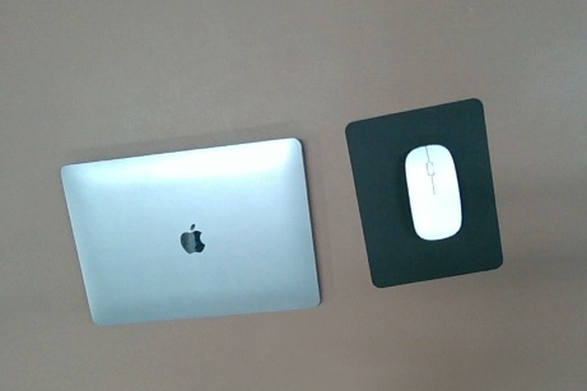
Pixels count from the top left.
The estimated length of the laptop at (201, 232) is 30.5 centimeters.
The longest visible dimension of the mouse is 11.1 centimeters.
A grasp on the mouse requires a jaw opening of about 5.8 centimeters.
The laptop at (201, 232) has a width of 21.1 centimeters.
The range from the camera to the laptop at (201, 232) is 61.9 centimeters.
